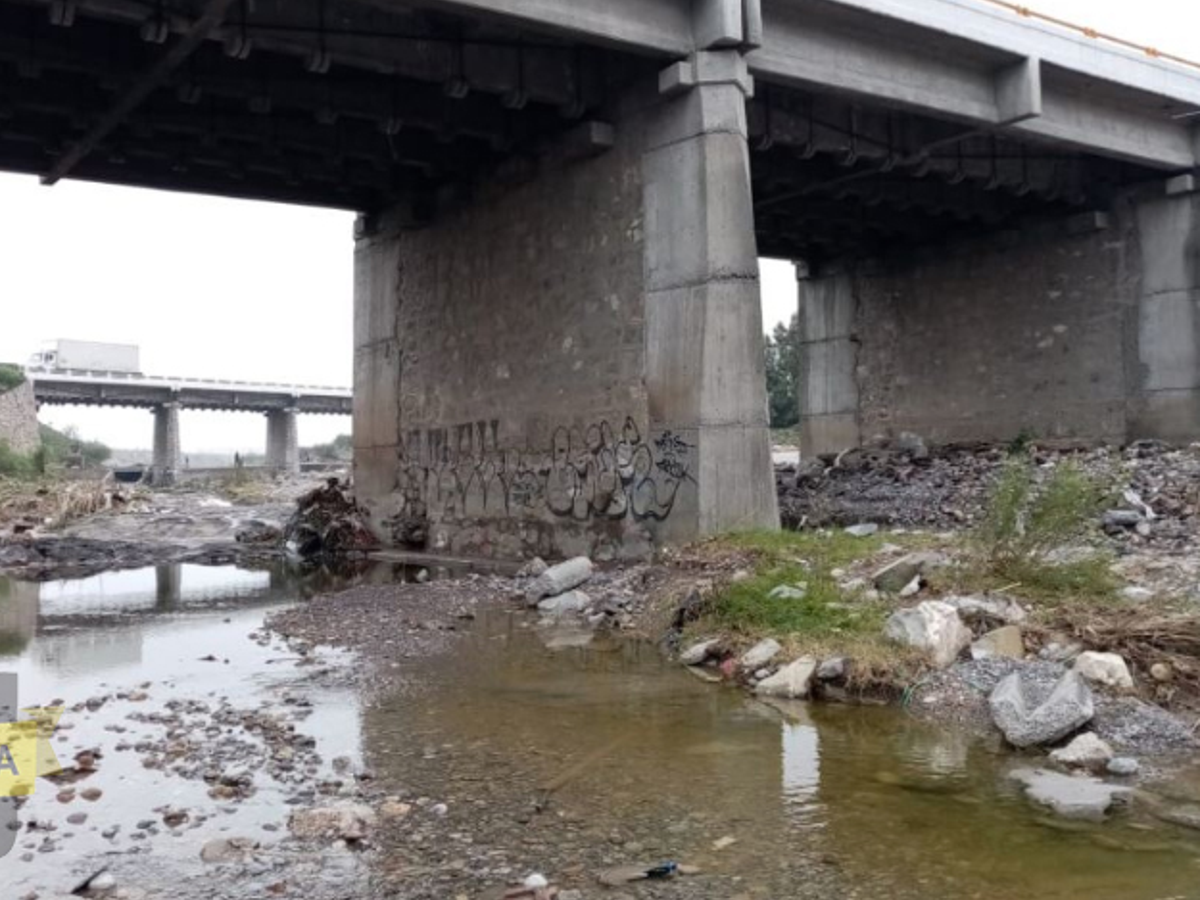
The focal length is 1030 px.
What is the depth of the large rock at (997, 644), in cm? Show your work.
Edges: (969, 646), (1024, 645)
True span ≈ 34.6 cm
Apparent span = √((1024 − 969)² + (646 − 645)²) = 55 px
Distance from the camera = focal length × true span ÷ apparent span = 1030 × 34.6 ÷ 55 = 648.0 cm
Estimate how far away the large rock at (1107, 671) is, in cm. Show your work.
Edges: (1072, 663), (1134, 683)
True span ≈ 36.8 cm
Apparent span = √((1134 − 1072)² + (683 − 663)²) = 65 px
Distance from the camera = focal length × true span ÷ apparent span = 1030 × 36.8 ÷ 65 = 583.1 cm
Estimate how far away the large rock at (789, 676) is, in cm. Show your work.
Edges: (754, 692), (816, 662)
True span ≈ 45.7 cm
Apparent span = √((816 − 754)² + (692 − 662)²) = 69 px
Distance from the camera = focal length × true span ÷ apparent span = 1030 × 45.7 ÷ 69 = 682.2 cm
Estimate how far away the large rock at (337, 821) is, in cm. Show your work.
Edges: (288, 819), (376, 821)
True span ≈ 36.9 cm
Apparent span = √((376 − 288)² + (821 − 819)²) = 88 px
Distance from the camera = focal length × true span ÷ apparent span = 1030 × 36.9 ÷ 88 = 431.9 cm
